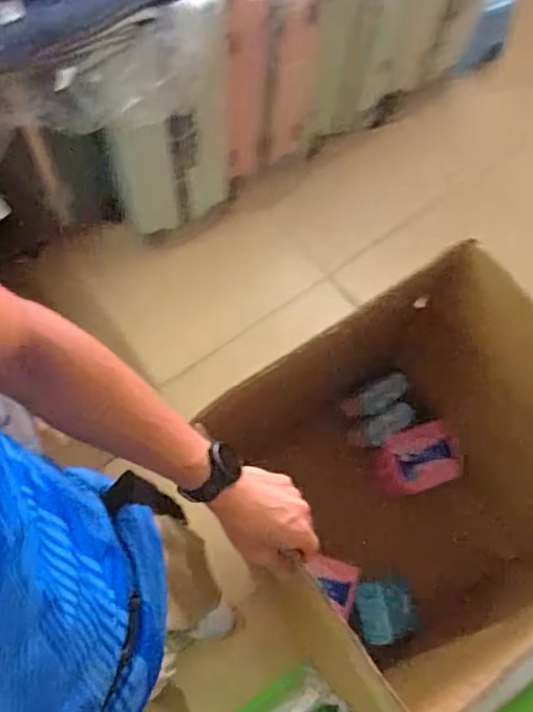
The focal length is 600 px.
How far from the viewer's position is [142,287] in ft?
6.943

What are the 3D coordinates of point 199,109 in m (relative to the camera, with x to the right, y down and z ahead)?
(-0.163, -0.521, 1.398)

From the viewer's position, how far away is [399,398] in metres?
1.071

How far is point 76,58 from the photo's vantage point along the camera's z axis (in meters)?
1.203

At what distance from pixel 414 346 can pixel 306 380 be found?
0.198 meters

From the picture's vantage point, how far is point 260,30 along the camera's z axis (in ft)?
4.693

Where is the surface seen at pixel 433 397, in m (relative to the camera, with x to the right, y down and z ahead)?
(0.274, 0.087, 1.052)

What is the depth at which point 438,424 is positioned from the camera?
1050 millimetres

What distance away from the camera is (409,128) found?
2.000 m

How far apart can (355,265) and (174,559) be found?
1415mm

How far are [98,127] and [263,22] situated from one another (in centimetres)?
42.3

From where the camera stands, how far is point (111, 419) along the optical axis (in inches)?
19.23

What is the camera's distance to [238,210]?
1932 mm

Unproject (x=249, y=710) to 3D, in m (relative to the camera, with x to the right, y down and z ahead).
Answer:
(-0.044, 0.775, 1.201)

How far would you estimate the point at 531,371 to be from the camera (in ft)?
2.492
